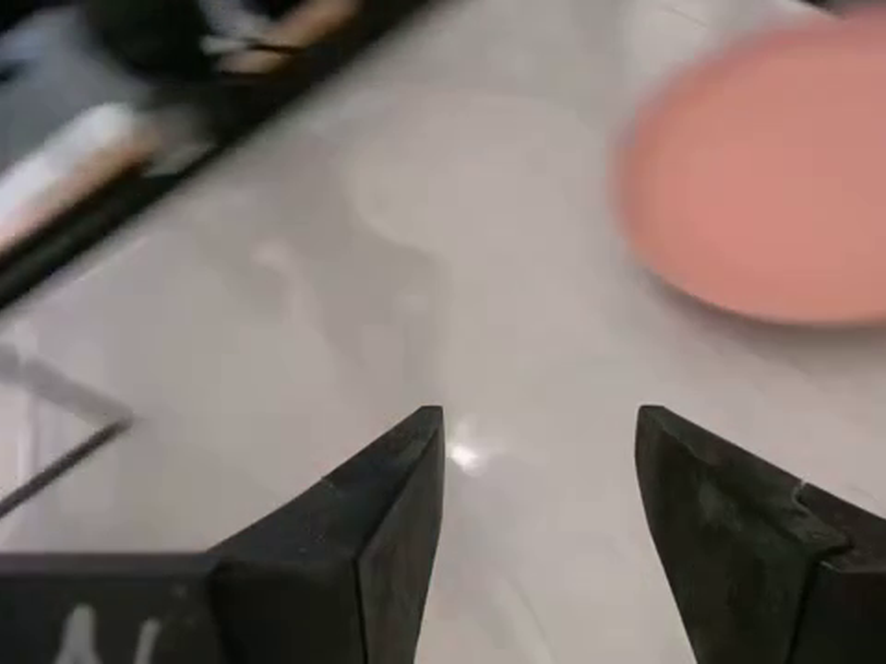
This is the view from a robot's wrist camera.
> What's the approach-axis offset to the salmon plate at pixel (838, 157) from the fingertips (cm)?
Approx. 22.4 cm.
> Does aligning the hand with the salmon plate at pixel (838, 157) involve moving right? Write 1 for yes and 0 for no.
1
